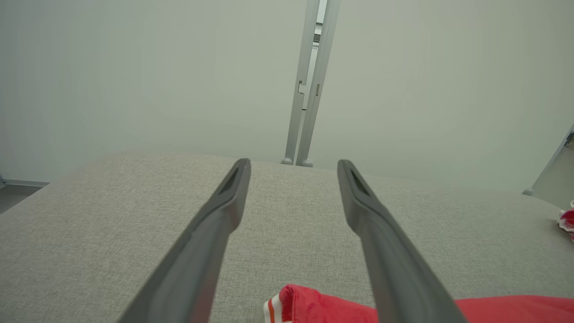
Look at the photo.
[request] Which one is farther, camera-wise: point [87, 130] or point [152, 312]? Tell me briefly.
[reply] It would be point [87, 130].
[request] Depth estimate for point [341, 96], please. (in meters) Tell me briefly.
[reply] Roughly 0.689 m.
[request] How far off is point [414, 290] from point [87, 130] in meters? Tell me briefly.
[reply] Somewhere around 0.922 m.
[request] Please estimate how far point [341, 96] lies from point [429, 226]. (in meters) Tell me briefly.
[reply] About 0.463 m, straight-line.
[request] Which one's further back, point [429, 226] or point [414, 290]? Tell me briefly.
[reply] Point [429, 226] is further away.
